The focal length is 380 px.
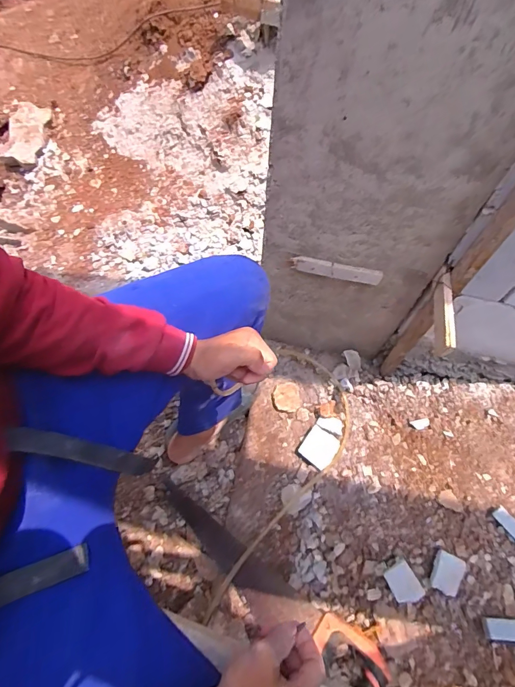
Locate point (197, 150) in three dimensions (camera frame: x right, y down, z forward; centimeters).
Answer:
(-19.1, -61.6, 112.3)

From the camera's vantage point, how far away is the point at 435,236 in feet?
1.870

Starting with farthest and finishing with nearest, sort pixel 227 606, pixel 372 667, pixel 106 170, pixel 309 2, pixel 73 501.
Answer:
1. pixel 106 170
2. pixel 227 606
3. pixel 372 667
4. pixel 73 501
5. pixel 309 2

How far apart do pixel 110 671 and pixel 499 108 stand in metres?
0.681

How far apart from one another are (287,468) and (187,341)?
537 millimetres

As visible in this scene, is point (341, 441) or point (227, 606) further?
point (341, 441)

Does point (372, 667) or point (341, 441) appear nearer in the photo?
point (372, 667)

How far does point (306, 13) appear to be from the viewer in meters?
0.329

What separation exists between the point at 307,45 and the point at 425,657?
0.955 m

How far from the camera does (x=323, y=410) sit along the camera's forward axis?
3.099ft

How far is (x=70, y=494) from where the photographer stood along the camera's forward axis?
466 millimetres

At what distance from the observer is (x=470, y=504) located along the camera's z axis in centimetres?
81.0

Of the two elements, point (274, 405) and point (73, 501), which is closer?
point (73, 501)

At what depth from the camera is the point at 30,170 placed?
118.1cm

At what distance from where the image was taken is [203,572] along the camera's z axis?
0.863 m

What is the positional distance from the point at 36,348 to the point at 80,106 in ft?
4.012

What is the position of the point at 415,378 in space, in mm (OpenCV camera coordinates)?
(383, 71, 955)

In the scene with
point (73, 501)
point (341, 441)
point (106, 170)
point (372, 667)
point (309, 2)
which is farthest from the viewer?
point (106, 170)

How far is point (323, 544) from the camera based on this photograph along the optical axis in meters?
0.853

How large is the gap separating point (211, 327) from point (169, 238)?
0.684 meters

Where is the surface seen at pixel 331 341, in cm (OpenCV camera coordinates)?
(18.6, -1.9, 97.5)

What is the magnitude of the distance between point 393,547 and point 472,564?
0.453ft

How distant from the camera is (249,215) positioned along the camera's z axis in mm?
1109
